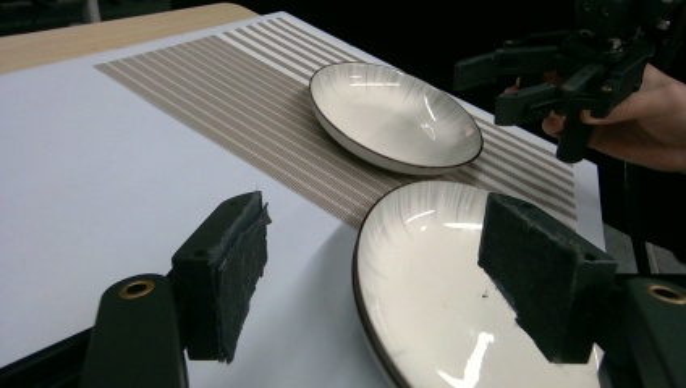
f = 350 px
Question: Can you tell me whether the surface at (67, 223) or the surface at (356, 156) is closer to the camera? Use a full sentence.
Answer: Comparing the surface at (67, 223) with the surface at (356, 156), the nearer to the camera is the surface at (67, 223).

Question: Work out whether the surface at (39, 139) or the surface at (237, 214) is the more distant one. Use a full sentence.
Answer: Measured from the camera, the farther of the surface at (39, 139) and the surface at (237, 214) is the surface at (39, 139).

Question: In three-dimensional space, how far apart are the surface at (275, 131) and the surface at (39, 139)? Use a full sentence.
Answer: The vector from the surface at (275, 131) to the surface at (39, 139) has a length of 168 millimeters.

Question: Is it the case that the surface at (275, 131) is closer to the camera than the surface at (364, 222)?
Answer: No

